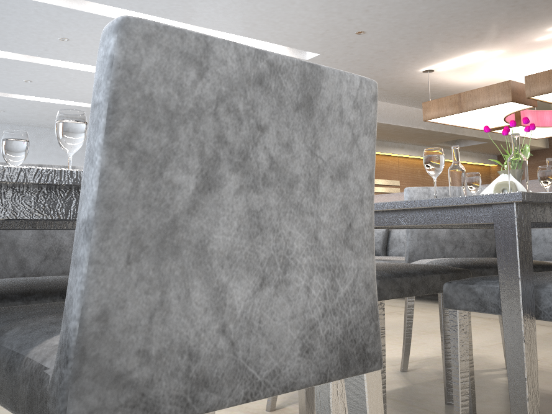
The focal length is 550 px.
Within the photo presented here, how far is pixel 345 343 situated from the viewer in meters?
0.69

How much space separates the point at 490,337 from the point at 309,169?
2.75 metres

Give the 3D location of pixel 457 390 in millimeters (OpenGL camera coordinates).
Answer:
(418, -419, -1305)

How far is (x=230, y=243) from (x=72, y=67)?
629 cm

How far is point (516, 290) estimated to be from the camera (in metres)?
1.08

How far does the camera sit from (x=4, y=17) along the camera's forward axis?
4687 mm

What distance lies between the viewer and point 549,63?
6.24m

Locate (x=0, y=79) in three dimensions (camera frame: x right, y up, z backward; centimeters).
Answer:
(-337, 156, -656)

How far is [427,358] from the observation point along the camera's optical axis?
2.56 metres

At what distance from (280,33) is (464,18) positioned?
170cm

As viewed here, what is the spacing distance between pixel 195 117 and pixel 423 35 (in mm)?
5233

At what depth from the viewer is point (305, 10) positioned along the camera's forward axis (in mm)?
4643

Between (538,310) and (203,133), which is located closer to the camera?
(203,133)

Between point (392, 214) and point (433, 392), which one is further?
point (433, 392)

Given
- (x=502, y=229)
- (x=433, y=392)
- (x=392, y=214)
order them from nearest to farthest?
(x=502, y=229) < (x=392, y=214) < (x=433, y=392)

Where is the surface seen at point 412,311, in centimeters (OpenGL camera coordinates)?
(56, -42, -230)

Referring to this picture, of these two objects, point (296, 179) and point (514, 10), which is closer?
point (296, 179)

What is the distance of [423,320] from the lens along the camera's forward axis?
3675 millimetres

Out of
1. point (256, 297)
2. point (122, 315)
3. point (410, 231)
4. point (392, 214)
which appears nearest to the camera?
point (122, 315)

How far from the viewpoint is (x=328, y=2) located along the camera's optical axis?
450 cm

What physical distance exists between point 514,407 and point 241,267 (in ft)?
2.53

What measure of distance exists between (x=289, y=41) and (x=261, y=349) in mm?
5132

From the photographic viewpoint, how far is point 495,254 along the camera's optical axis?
234 cm
